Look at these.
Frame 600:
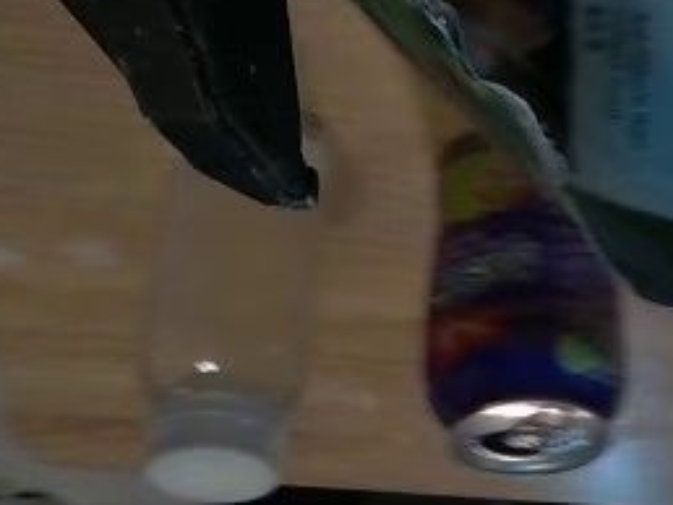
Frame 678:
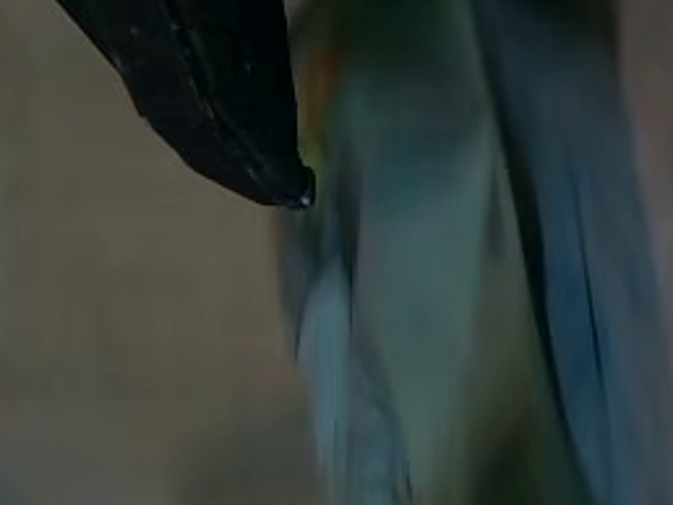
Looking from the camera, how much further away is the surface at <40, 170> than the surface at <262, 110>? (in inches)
Approx. 3.1 in.

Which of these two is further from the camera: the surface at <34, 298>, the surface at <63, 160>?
The surface at <34, 298>.

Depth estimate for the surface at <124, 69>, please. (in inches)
Approx. 3.4 in.

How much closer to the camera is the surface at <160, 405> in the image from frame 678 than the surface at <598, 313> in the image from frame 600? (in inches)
3.3 in.

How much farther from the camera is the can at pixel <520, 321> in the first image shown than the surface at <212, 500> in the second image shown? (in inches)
2.1 in.

